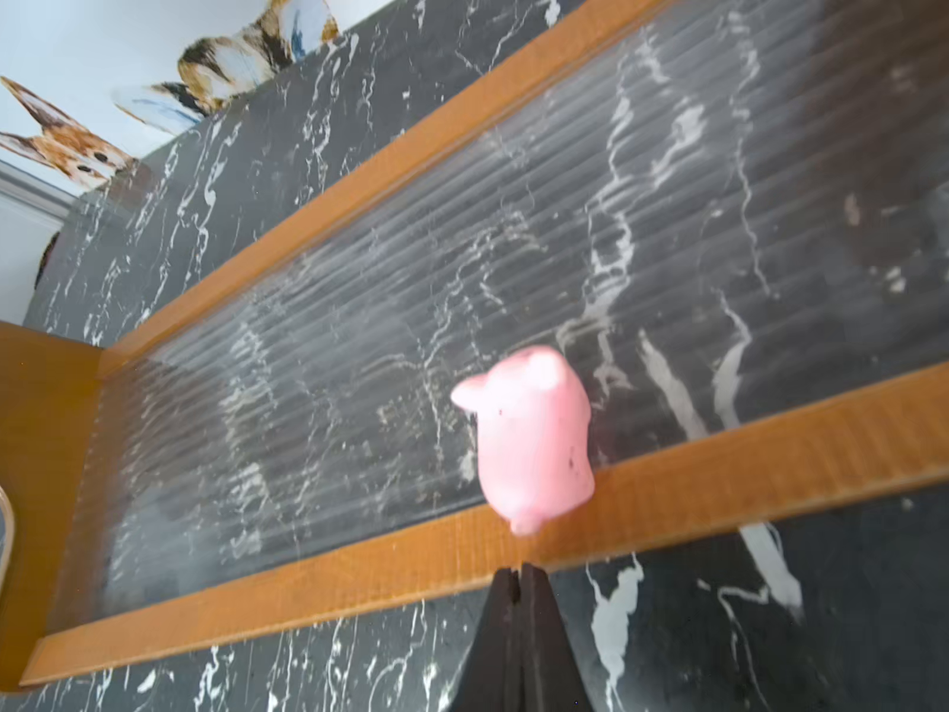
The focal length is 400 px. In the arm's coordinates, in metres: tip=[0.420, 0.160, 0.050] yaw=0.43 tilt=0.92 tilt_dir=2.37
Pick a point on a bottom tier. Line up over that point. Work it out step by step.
Bottom tier: pixel (772, 470)
Spot straight below the gripper: (576, 573)
Error right in the image ≈ 0.057 m
Error up in the image ≈ 0.024 m
Image right, in the arm's axes = (cos(yaw), sin(yaw)) = (cos(0.43), sin(0.43)) = (0.909, 0.417)
Image up, in the arm's axes = (-sin(yaw), cos(yaw)) = (-0.417, 0.909)
Move = error right · image right + error up · image up = 0.057 · (0.909, 0.417) + 0.024 · (-0.417, 0.909) = (0.042, 0.046) m
Target = tip + move = (0.420, 0.160) + (0.042, 0.046) = (0.462, 0.206) m
Distance to move = √(0.042² + 0.046²) = 0.062 m
Already lined up (within 0.02 m)? 0.062 ≥ 0.02, so no
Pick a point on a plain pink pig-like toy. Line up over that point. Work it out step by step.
Plain pink pig-like toy: pixel (535, 437)
Spot straight below the gripper: (576, 573)
Error right in the image ≈ 0.008 m (measured in the arm's xy plane; from this camera angle, the point appears left of the landing spot)
Error up in the image ≈ 0.032 m
Image right, in the arm's axes = (cos(yaw), sin(yaw)) = (cos(0.43), sin(0.43)) = (0.909, 0.417)
Image up, in the arm's axes = (-sin(yaw), cos(yaw)) = (-0.417, 0.909)
Move = error right · image right + error up · image up = 0.008 · (0.909, 0.417) + 0.032 · (-0.417, 0.909) = (-0.006, 0.032) m
Target = tip + move = (0.420, 0.160) + (-0.006, 0.032) = (0.414, 0.192) m
Distance to move = √((-0.006)² + 0.032²) = 0.033 m
Already lined up (within 0.02 m)? 0.033 ≥ 0.02, so no
